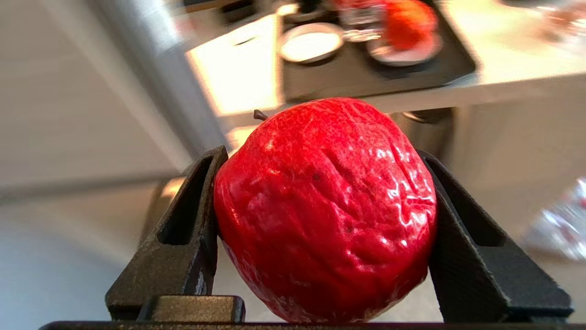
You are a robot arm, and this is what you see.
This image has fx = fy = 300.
(1) which one is more distant the surface at [74, 44] or the surface at [374, 55]
Solution: surface at [374, 55]
(2) How far away from the viewer does the surface at [357, 54] sit (inches)?
Solution: 20.9
(3) What's the z-distance of the surface at [405, 68] from the camera (inches)?
Solution: 19.1
(4) Compute the depth of the surface at [222, 22] in camera coordinates. In inches, please.
Solution: 26.4
(5) If you stretched a string from the surface at [357, 54] straight to the surface at [405, 68], how long would it be (inches)?
Solution: 3.6
(6) I need to know if the surface at [370, 74] is closer than 8 in to the camera. Answer yes or no.
Solution: No
